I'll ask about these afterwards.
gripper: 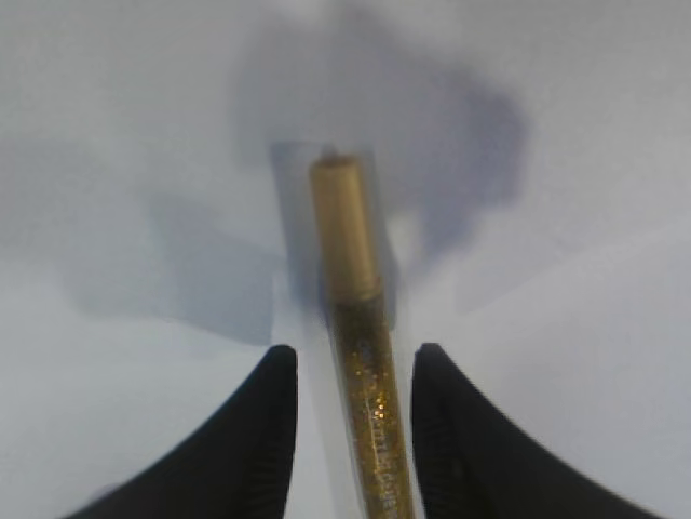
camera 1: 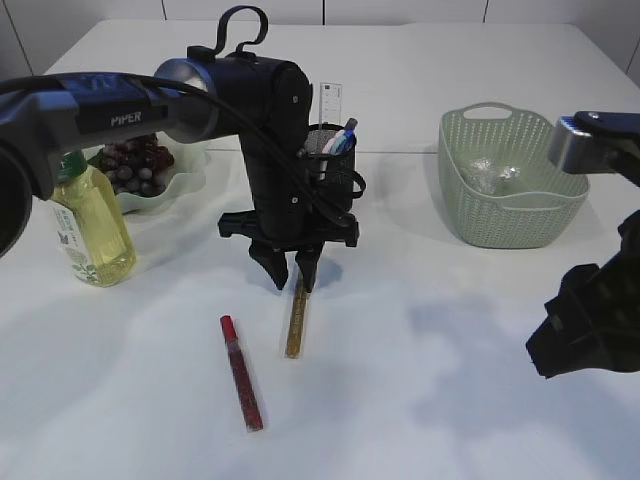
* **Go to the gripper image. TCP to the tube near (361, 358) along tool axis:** 0.8 cm.
